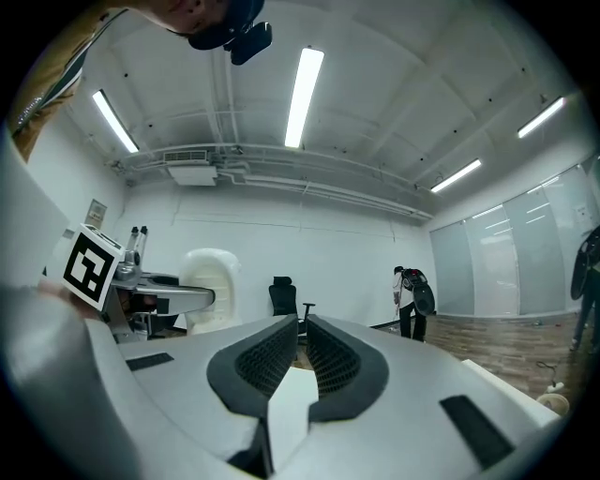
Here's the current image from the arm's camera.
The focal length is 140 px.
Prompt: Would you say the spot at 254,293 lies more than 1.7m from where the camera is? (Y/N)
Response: Y

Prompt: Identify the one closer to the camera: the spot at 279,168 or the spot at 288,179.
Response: spot at 288,179

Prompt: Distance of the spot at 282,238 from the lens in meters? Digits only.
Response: 2.60

